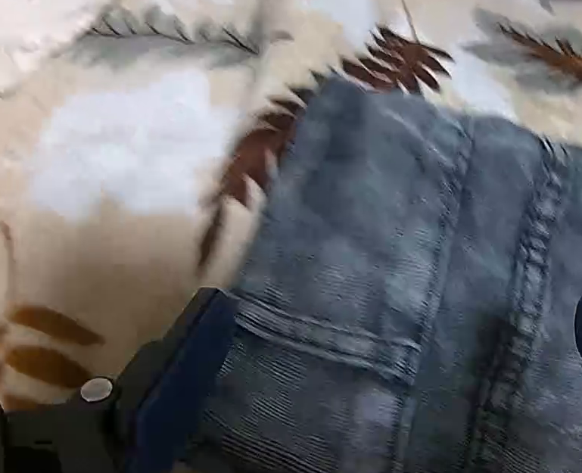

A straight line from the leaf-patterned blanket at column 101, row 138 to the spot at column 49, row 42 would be 9.5 cm long.
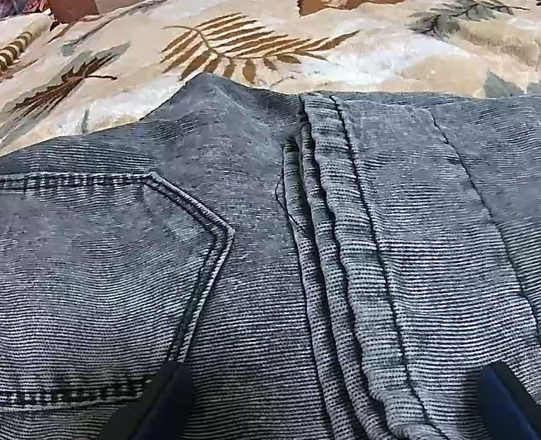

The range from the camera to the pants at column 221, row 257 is 13.3 cm.
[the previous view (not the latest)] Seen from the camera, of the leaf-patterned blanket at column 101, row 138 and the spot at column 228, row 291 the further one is the leaf-patterned blanket at column 101, row 138.
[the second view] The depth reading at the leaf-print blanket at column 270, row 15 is 33.5 cm.
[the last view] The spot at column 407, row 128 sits 16.4 cm from the camera.
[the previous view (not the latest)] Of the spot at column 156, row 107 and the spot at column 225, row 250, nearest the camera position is the spot at column 225, row 250.
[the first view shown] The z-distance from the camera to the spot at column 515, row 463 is 11.3 cm.
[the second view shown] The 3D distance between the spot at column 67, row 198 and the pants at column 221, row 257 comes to 8.0 cm.
